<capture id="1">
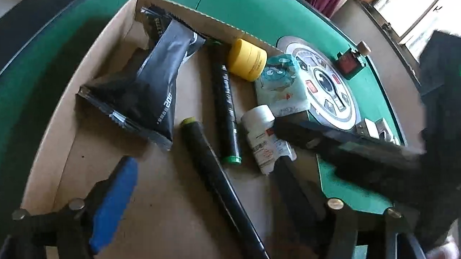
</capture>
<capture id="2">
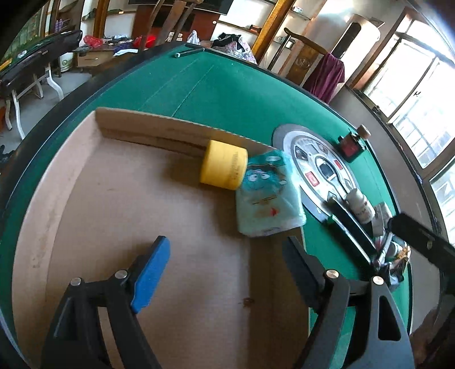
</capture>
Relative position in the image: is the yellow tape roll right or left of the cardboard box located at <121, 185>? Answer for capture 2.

right

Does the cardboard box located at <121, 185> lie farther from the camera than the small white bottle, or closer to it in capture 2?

closer

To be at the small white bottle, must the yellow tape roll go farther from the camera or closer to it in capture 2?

farther

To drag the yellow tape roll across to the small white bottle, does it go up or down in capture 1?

down

